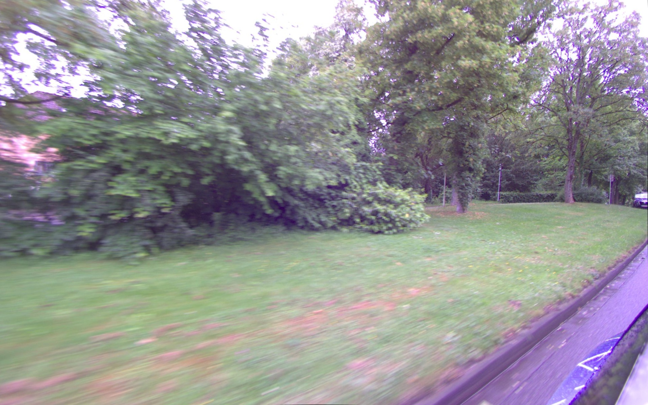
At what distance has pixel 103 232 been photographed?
6453mm

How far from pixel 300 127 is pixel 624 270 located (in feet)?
26.5

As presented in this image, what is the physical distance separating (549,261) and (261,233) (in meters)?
6.58

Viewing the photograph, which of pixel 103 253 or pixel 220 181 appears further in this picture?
pixel 220 181

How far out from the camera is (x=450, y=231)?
35.0ft

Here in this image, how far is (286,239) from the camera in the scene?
28.1 feet

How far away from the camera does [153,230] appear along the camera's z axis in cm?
785

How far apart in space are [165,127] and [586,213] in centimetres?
2321

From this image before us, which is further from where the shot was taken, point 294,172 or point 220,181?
point 220,181

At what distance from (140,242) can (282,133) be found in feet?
11.9

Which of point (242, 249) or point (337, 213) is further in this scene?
point (337, 213)

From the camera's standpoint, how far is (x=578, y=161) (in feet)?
98.3

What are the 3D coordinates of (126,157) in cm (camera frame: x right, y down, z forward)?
(-356, -72, 615)

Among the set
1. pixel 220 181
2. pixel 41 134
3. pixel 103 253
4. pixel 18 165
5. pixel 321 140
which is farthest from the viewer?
pixel 321 140

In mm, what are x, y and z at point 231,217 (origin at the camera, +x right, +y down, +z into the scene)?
(-2341, 476, 8884)

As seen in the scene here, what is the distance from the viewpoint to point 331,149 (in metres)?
11.7

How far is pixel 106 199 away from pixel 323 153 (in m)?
6.47

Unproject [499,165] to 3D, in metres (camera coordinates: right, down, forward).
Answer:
(21.58, -3.83, 40.18)

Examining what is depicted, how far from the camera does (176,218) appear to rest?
798 cm

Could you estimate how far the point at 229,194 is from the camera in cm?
928

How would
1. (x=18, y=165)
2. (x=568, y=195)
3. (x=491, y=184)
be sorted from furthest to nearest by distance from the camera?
(x=491, y=184) → (x=568, y=195) → (x=18, y=165)

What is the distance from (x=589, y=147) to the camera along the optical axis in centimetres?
2861

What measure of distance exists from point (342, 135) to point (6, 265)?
10282mm
